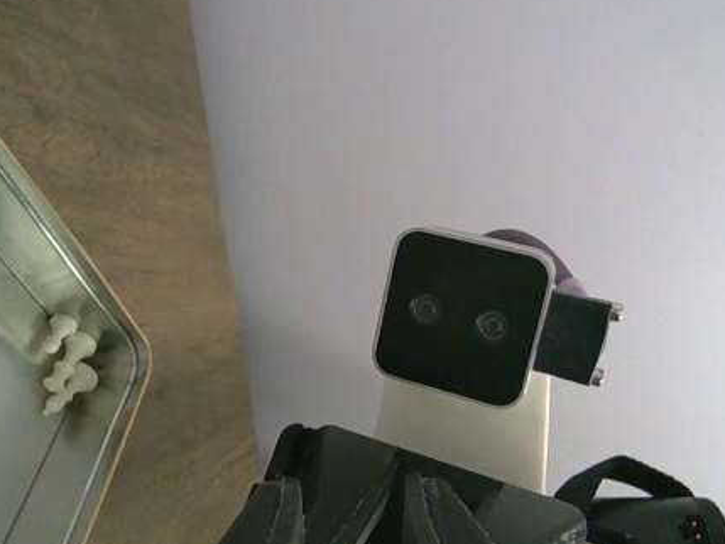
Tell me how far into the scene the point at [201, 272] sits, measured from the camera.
24.2 inches.
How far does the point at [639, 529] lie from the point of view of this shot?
9.0 inches.
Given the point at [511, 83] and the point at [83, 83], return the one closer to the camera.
The point at [83, 83].
